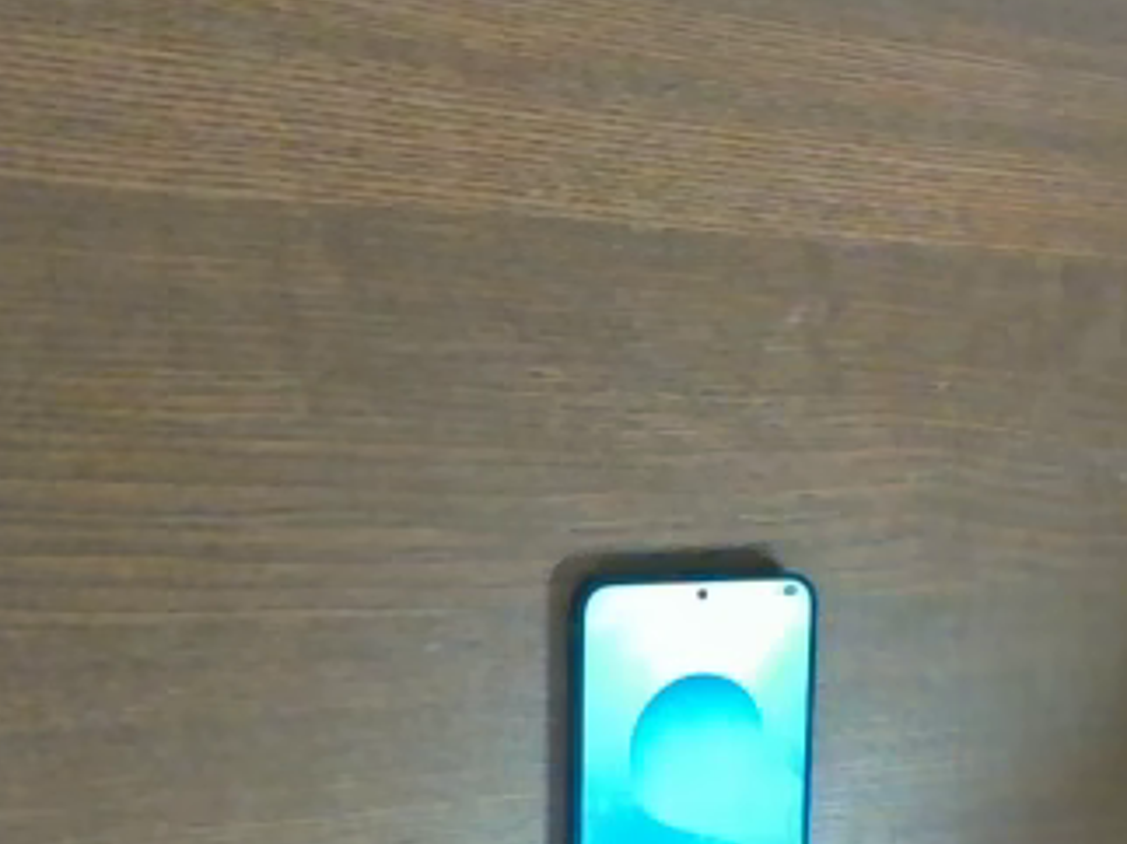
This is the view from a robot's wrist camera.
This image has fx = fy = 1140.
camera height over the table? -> 0.291m
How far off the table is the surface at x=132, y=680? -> 0.000m
